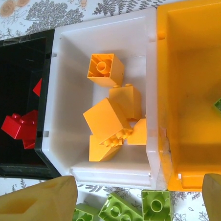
[request] in gripper frame, up/down to the orange bin @ (199, 81)?
[reply] I'd say 0.5 cm up.
[request] Say how far the tool tip is from the black bin @ (4, 77).
[reply] I'd put it at 28.0 cm.
[request] Operator check: the orange bin @ (199, 81) left or right of TCP?
[reply] right
